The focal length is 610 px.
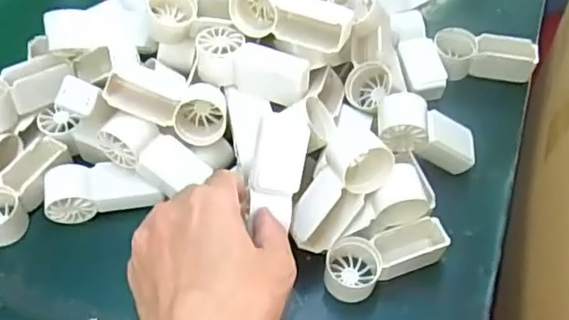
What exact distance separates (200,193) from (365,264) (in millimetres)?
180

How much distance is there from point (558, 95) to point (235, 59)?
11.36 inches

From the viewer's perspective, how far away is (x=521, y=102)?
1.884 feet

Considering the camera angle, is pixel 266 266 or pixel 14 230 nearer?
pixel 266 266

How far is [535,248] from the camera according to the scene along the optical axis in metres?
0.48

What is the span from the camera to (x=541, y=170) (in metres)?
0.52

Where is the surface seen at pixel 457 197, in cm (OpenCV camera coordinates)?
(14.7, 3.2, 52.0)

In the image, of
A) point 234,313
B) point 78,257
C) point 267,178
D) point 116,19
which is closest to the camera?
point 234,313

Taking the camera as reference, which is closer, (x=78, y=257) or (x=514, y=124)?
(x=78, y=257)

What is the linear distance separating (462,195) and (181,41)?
27.1cm

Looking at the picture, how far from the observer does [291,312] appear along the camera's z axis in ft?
1.50

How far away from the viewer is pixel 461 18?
683 mm

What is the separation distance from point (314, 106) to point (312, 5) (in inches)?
3.06

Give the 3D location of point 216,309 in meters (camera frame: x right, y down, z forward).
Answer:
(-0.034, 0.076, 0.310)

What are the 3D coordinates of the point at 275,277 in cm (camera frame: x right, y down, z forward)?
(-0.5, 6.5, 34.1)

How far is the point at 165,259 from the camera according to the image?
0.34 meters

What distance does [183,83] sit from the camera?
0.50m

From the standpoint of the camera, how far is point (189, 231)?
0.34 metres

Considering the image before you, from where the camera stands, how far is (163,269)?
0.33 m

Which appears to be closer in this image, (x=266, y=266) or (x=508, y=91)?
(x=266, y=266)

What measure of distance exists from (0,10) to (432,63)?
0.45 m

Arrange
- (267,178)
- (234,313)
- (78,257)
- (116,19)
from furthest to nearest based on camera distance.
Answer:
(116,19)
(78,257)
(267,178)
(234,313)

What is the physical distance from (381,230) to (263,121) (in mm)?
123
